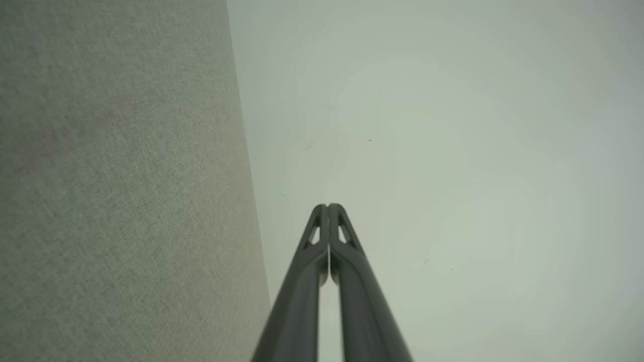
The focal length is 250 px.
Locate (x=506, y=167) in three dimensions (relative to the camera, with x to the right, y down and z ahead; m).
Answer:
(0.493, -0.015, 0.635)

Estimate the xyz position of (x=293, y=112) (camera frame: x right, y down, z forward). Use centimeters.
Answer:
(-6.3, -14.9, 61.1)

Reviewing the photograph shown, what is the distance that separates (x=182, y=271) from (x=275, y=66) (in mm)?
488

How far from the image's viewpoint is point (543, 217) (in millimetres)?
646

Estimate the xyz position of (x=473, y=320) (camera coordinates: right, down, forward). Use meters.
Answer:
(0.552, 0.530, 0.859)

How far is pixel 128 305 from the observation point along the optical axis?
146 millimetres

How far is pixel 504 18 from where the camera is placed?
499 mm

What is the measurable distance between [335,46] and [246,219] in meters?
0.42

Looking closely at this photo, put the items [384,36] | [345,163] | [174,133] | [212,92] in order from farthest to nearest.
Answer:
[345,163] > [384,36] > [212,92] > [174,133]

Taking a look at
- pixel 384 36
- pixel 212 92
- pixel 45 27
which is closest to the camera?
pixel 45 27

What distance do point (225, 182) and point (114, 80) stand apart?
0.16 meters

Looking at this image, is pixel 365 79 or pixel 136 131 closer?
pixel 136 131

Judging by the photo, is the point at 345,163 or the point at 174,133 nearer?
the point at 174,133

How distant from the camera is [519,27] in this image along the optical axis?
50.3cm

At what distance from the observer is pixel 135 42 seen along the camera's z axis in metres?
0.15

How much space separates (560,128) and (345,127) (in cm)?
53.0

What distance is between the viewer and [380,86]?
576 millimetres

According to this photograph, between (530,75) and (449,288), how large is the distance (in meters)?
0.67

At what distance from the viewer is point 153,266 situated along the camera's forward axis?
0.17m

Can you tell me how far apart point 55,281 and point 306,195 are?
0.62m

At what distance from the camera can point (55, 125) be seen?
0.11 metres

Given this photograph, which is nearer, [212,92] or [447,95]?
[212,92]

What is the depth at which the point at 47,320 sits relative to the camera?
0.10 m
